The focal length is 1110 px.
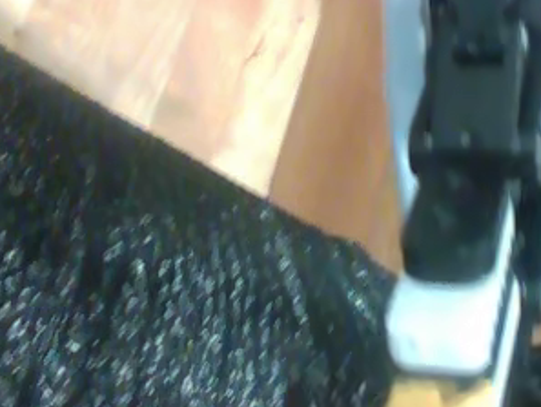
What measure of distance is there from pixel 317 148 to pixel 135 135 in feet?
4.296

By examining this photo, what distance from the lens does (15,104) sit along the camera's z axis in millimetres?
501

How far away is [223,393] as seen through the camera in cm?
53.8

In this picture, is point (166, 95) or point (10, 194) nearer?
point (10, 194)

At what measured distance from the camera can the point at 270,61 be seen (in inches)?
28.63

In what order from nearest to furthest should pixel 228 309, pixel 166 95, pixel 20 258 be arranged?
pixel 20 258 → pixel 228 309 → pixel 166 95

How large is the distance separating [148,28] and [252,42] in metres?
0.075

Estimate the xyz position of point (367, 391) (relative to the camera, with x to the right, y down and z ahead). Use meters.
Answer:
(0.051, 0.100, 0.590)

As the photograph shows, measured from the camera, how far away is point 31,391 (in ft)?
1.600

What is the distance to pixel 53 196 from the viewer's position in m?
0.504

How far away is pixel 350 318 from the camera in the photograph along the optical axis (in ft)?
1.943

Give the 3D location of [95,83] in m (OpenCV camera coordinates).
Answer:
(-0.099, -0.069, 0.649)

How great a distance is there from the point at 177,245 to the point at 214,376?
0.065 meters

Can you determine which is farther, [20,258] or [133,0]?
[133,0]

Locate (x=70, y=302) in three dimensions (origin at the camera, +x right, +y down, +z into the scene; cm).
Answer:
(-8.8, 4.3, 50.1)

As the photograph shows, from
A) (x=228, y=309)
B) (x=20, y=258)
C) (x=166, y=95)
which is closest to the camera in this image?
(x=20, y=258)

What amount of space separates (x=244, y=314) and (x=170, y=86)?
18.4 cm

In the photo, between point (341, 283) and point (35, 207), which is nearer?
point (35, 207)

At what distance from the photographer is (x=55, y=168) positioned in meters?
0.507

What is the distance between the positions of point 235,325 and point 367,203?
1.352 meters

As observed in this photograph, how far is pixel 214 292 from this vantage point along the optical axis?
54.3 centimetres

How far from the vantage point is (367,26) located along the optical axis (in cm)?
196.6

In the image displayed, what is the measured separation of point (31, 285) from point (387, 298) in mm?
208
